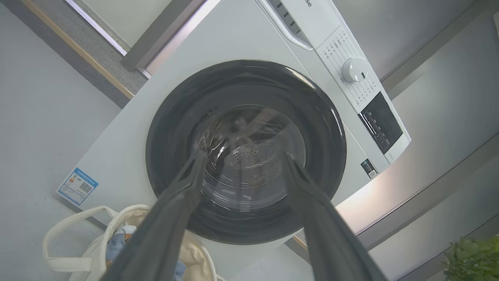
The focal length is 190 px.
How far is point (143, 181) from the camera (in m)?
0.500
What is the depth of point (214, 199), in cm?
53.0
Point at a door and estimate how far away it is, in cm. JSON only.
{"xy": [172, 128], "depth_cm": 42.8}
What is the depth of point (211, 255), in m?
0.621
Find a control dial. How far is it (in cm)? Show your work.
Pixel: (354, 70)
Edge pixels: (355, 57), (355, 82)
Span in pixels = 82 - 57 = 25 px
True span ≈ 5.3 cm
Distance from the camera = focal length * true span / span in pixels = 190 * 5.3 / 25 = 40.3 cm
